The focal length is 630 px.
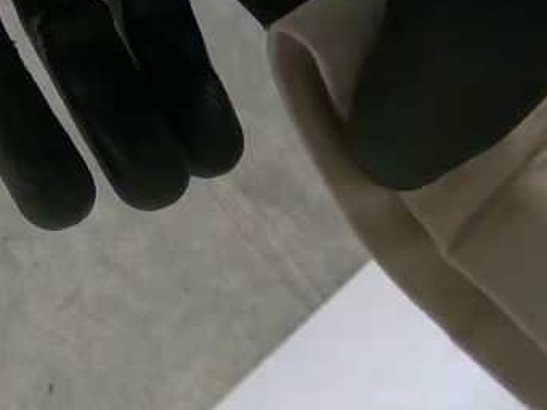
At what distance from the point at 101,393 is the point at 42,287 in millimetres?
96

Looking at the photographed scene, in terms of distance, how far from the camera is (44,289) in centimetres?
47.8

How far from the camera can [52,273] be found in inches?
18.92

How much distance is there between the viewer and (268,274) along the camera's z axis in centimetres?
53.3

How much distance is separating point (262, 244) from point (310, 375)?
0.127 meters

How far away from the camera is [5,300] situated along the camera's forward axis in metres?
0.469

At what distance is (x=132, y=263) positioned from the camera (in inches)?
19.67

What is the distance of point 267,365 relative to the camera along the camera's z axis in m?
0.510

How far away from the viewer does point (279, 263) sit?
0.537m

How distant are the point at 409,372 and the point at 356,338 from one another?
0.078 m

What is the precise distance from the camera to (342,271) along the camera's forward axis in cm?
55.3

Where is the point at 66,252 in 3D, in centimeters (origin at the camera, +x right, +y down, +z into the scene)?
(-16.4, 3.8, 48.5)

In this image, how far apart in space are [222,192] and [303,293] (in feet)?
0.365

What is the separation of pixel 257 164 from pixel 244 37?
110 mm

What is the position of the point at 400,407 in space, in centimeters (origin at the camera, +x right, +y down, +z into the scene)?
(6.9, 11.2, 35.3)

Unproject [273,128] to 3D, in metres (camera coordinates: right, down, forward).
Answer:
(-0.001, -0.065, 0.544)

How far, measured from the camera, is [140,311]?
0.499 metres
